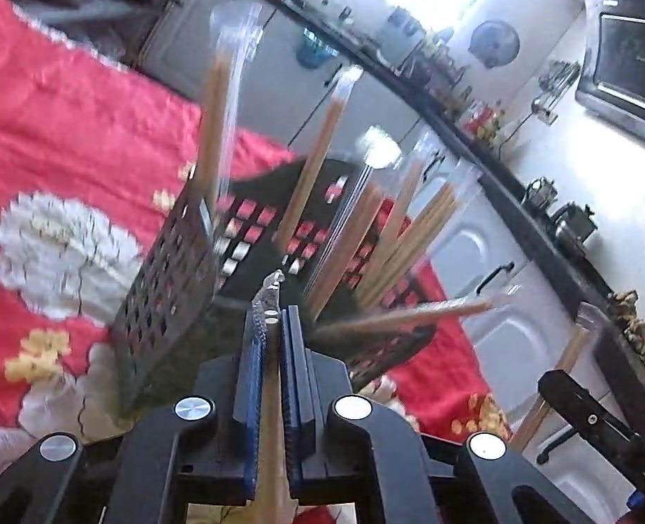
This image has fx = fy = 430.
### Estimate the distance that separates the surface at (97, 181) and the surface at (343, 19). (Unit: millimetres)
Best guess: 2180 mm.

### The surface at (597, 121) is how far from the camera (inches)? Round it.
About 63 in from the camera.

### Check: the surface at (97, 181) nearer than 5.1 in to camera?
No

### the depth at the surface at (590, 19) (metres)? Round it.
Its depth is about 1.46 m.

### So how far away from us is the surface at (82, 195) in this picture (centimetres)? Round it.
Approximately 30 cm.

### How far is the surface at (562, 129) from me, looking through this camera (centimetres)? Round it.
About 180 cm.

